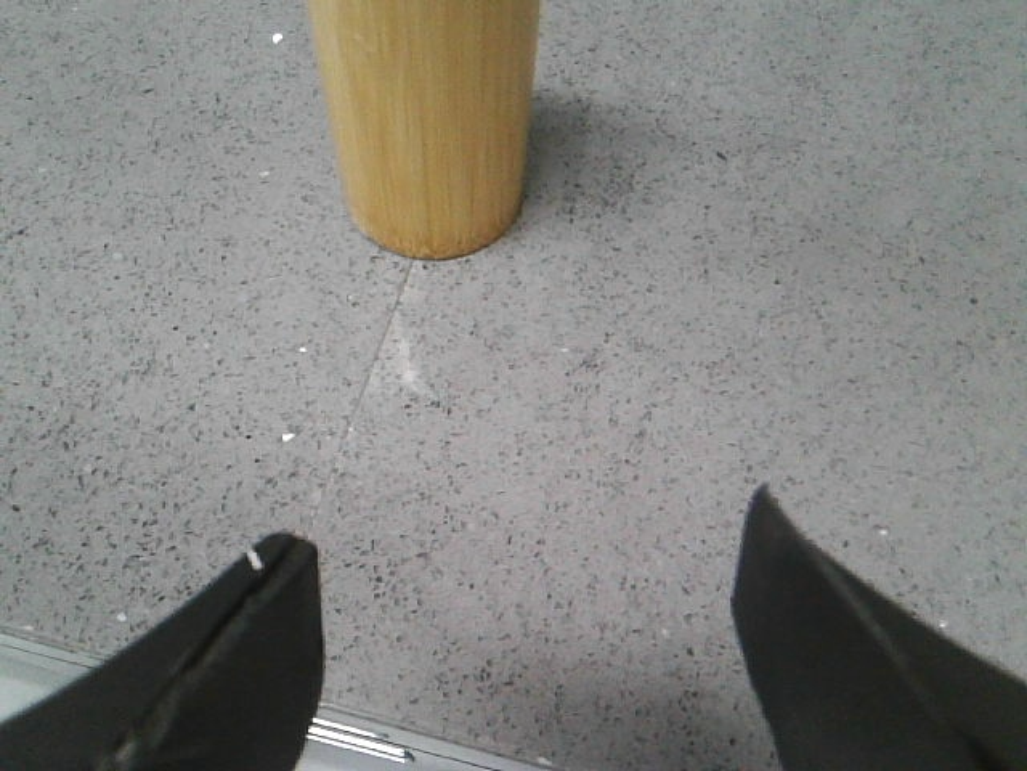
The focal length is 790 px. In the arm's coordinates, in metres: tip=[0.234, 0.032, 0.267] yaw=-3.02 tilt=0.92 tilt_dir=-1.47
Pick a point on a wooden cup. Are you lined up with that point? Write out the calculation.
Wooden cup: pixel (424, 121)
Where the gripper would land if lowered vertically: (517, 735)
Offset right in the picture ~ -0.031 m
Offset up in the picture ~ 0.184 m
Picture right, in the arm's axes = (cos(yaw), sin(yaw)) = (cos(-3.02), sin(-3.02)) = (-0.993, -0.121)
Picture up, in the arm's axes = (-sin(yaw), cos(yaw)) = (0.121, -0.993)
Move = offset right * picture right + offset up * picture up = -0.031 * (-0.993, -0.121) + 0.184 * (0.121, -0.993) = (0.053, -0.179) m
Target = tip + move = (0.234, 0.032) + (0.053, -0.179) = (0.287, -0.147) m
Length of the move = sqrt(0.053**2 + (-0.179)**2) = 0.187 m
Lined up (within 0.02 m)? 0.187 >= 0.02, so no
